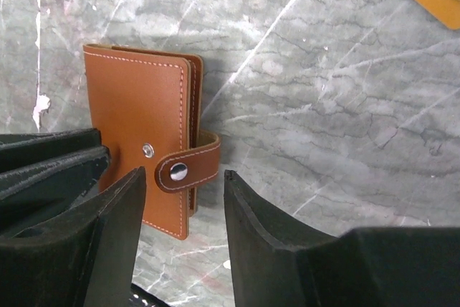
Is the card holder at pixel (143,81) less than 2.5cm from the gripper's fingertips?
No

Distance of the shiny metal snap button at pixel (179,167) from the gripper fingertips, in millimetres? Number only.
4

